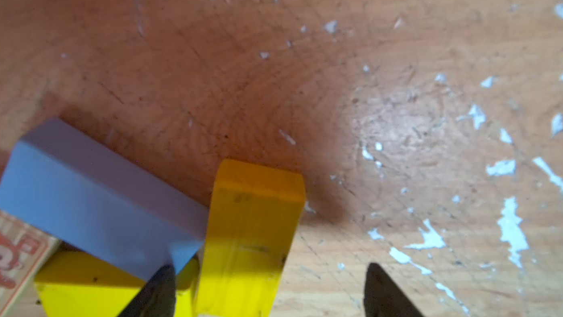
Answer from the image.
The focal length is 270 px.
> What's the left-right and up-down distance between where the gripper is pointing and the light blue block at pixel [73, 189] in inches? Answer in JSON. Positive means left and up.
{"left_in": 2.3, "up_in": 1.4}
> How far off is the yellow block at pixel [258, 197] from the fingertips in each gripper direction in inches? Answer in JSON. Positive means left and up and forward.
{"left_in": 0.1, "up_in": 1.3, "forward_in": 0.1}
